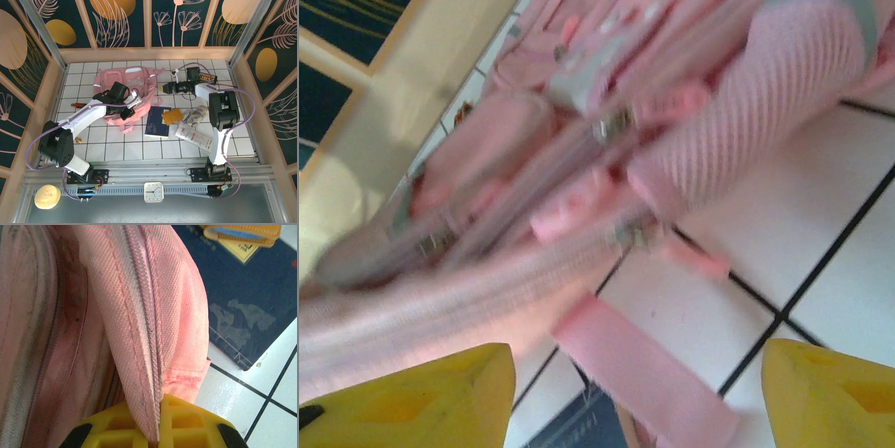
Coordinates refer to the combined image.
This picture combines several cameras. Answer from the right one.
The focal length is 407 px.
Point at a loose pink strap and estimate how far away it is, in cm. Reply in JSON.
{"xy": [642, 372], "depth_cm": 15.2}
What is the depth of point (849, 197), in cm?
17.5
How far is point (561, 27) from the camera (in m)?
0.336
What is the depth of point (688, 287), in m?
0.212
